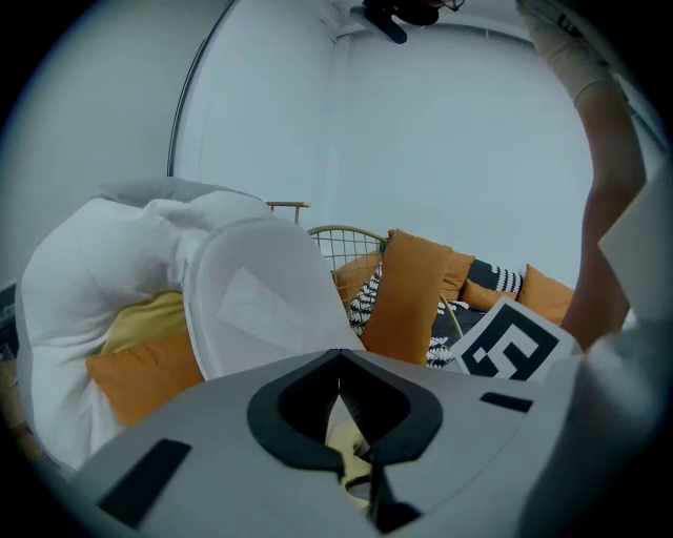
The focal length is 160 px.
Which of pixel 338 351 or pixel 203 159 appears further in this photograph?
pixel 203 159

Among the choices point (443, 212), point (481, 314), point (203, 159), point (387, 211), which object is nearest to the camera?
point (203, 159)

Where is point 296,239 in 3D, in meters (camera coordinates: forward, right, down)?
(0.252, -0.065, -0.048)

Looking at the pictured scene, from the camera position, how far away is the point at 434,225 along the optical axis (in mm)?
1049

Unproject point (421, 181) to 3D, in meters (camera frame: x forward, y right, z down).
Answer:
(1.002, 0.627, -0.644)

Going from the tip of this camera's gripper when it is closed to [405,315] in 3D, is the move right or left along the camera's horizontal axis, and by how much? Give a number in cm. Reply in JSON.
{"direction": "right", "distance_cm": 17.1}

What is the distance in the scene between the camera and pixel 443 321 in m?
0.663

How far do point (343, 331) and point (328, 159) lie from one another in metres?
1.468

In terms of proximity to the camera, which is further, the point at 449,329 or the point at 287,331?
the point at 449,329

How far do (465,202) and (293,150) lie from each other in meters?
1.317

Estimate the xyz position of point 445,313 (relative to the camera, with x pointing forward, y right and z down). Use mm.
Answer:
(713, 568, 237)

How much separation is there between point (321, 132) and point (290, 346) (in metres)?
1.637

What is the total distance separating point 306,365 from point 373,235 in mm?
427

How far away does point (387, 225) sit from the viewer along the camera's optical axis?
1.217m

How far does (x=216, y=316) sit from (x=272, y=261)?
102mm

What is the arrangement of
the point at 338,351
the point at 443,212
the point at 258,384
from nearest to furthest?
the point at 258,384, the point at 338,351, the point at 443,212

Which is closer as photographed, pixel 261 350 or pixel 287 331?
pixel 261 350

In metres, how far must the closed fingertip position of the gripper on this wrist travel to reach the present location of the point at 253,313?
0.097

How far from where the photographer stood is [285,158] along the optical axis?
990 mm

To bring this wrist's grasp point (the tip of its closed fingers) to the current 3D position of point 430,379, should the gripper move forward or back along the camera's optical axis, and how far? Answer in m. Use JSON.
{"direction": "back", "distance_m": 0.050}

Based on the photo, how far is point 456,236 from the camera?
99.2 centimetres

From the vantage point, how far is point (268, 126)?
2.589 ft

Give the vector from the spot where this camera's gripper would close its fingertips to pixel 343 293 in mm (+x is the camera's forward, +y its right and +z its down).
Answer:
(593, 24, 61)

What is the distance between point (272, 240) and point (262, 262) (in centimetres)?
4.0

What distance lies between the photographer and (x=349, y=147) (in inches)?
45.53

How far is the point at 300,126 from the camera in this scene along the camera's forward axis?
38.34 inches

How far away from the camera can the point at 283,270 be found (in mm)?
211
